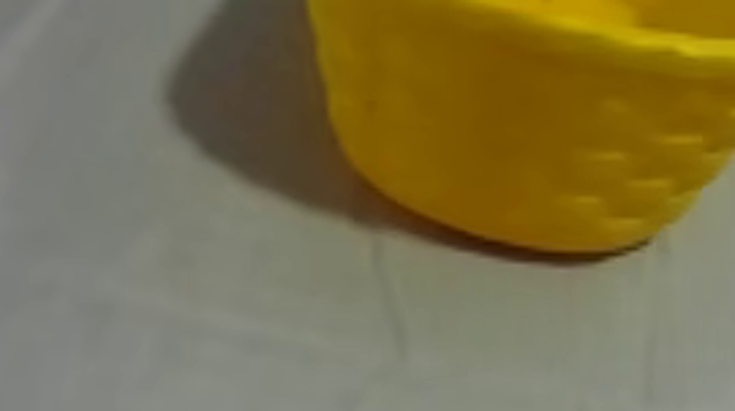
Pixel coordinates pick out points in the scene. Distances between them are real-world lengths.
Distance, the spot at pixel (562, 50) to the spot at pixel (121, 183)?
177 millimeters
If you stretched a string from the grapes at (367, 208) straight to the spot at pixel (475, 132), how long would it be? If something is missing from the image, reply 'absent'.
absent
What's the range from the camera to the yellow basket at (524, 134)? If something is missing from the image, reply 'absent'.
Looks like 347 millimeters.
